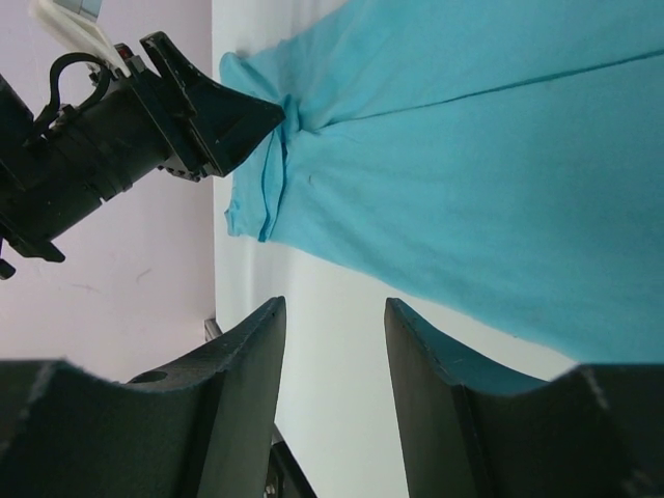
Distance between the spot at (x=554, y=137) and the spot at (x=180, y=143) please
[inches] 9.3 inches.
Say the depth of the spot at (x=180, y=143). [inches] 11.0 inches.
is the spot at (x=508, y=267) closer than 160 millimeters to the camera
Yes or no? No.
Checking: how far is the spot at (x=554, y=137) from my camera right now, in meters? 0.185 meters.
